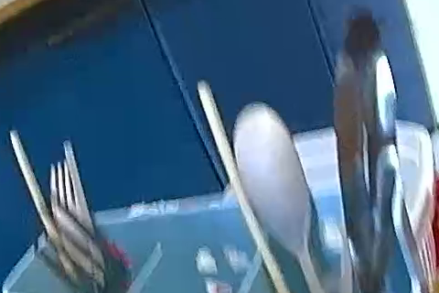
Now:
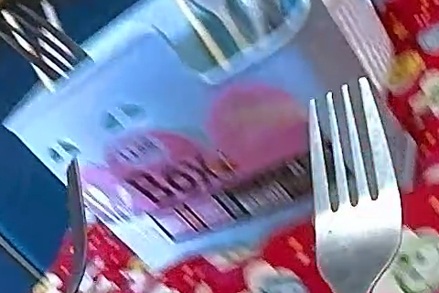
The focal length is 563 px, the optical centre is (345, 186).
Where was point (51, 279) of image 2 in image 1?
out of view
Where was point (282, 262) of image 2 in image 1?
out of view
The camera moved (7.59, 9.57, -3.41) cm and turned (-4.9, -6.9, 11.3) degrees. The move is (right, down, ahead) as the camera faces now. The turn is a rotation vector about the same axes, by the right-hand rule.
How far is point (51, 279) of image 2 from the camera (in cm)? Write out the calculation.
Same point in image 1: out of view, so can't triangulate
Estimated depth: about 44.8 cm
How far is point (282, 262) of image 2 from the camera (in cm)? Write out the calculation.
Same point in image 1: out of view, so can't triangulate
Estimated depth: about 26.9 cm
